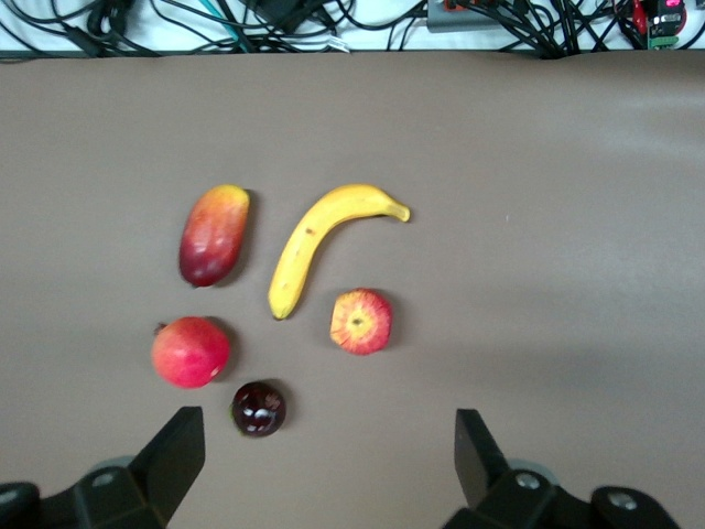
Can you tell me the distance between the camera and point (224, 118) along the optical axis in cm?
51.7

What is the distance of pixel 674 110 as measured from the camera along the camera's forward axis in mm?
463

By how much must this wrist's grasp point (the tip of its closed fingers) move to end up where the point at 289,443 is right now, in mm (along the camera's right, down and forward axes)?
(-69, 143, 338)

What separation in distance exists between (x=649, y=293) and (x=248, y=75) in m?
0.52

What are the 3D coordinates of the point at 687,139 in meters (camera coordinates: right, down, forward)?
(0.361, -0.141, 0.461)

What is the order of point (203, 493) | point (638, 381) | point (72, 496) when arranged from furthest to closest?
point (203, 493)
point (638, 381)
point (72, 496)

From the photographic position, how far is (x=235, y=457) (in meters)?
0.51

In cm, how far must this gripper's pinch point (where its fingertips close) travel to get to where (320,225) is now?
32.0

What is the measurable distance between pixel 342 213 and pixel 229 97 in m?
0.21

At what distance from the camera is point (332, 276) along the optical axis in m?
0.50

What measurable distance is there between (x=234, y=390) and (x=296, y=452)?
0.342ft

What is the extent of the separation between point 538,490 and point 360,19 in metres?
0.54

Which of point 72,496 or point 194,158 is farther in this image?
point 194,158

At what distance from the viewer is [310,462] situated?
0.50 meters

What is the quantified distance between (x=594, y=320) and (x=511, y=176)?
0.18 metres

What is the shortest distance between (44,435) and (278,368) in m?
0.32

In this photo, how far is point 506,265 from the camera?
478mm

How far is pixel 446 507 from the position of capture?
0.48m

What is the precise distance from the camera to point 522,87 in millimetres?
480

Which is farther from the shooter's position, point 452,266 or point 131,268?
point 131,268

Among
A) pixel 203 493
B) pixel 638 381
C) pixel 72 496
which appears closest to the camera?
pixel 72 496

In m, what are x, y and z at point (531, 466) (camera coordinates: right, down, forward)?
(0.192, 0.216, 0.463)

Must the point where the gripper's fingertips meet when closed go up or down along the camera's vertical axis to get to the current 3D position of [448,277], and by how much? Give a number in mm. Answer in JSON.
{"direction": "up", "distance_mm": 53}

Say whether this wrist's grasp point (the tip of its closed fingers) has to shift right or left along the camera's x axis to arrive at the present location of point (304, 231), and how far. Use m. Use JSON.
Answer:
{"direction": "left", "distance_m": 0.045}

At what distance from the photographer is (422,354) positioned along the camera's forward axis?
1.598ft

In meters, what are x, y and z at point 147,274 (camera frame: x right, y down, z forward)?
(-0.257, 0.007, 0.523)

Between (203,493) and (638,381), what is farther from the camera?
(203,493)
